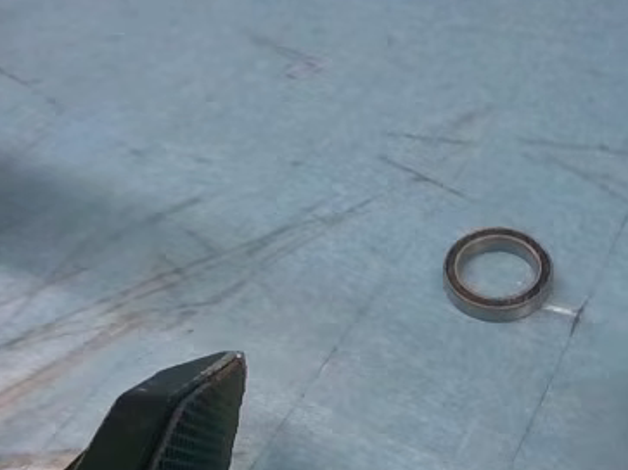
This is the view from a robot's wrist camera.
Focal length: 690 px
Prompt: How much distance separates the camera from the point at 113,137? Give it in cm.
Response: 18.5cm

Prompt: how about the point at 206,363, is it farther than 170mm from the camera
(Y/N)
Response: N

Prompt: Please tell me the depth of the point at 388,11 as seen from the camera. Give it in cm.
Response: 20.7cm

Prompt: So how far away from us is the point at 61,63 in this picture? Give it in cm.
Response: 21.6cm

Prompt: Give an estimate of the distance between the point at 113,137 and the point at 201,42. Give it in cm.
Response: 4.5cm

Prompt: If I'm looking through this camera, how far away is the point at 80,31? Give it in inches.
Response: 8.9in

